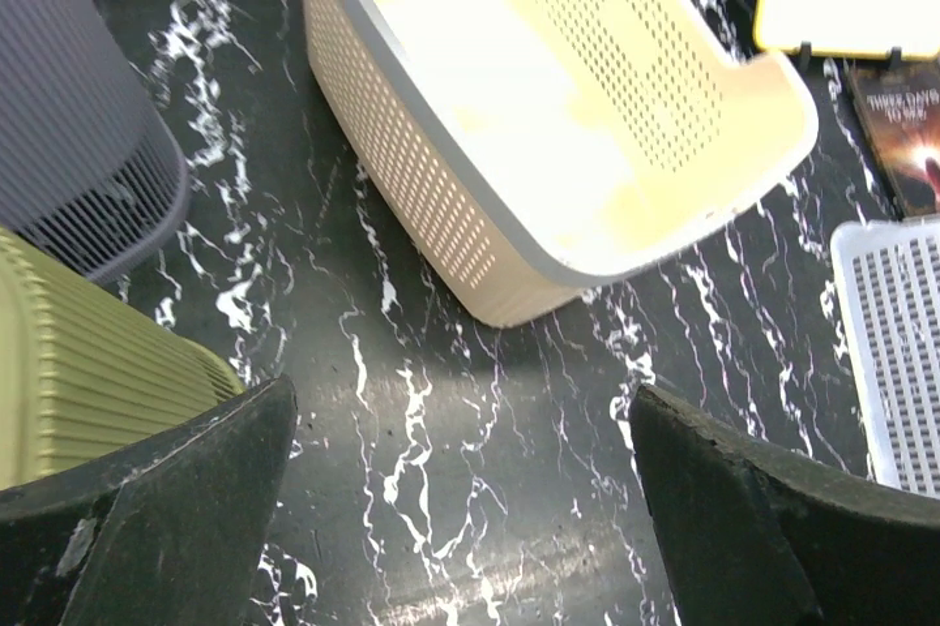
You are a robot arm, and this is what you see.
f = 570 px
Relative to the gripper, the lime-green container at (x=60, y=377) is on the left.
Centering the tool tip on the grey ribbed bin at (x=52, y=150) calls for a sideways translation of 23.0 cm left.
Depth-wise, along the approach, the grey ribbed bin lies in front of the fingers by 18.7 cm.
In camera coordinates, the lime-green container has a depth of 16.2 cm.
